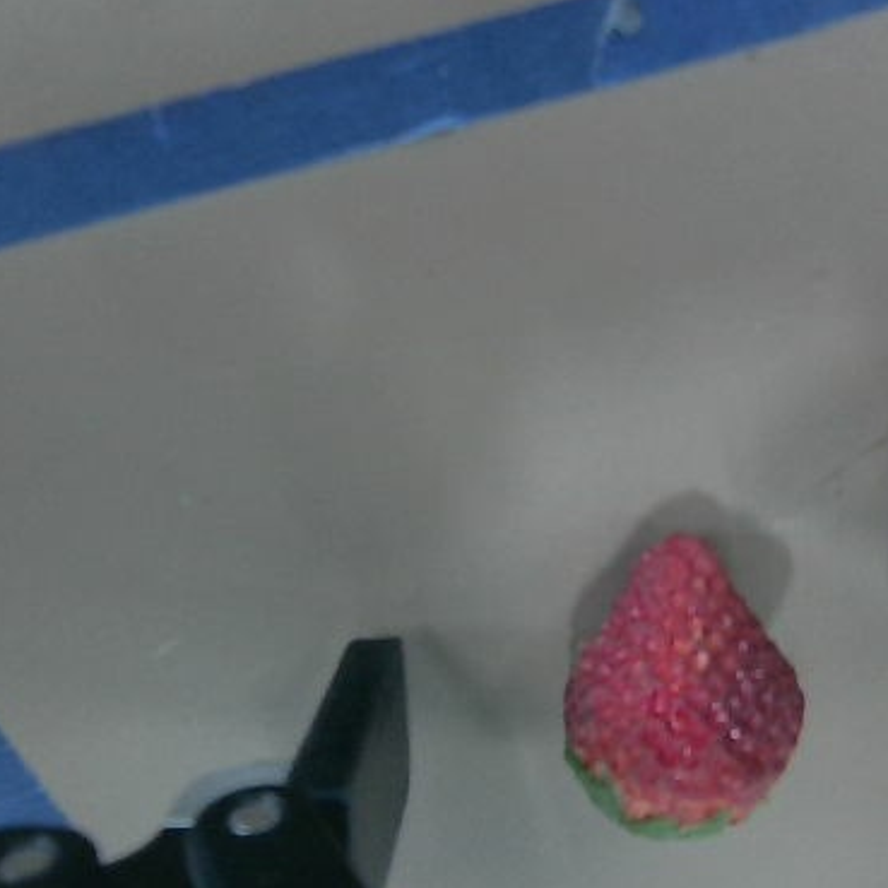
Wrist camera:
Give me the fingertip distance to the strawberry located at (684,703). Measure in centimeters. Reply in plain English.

Straight-line range from the fingertips to the strawberry located at (684,703): 2.2 centimeters.

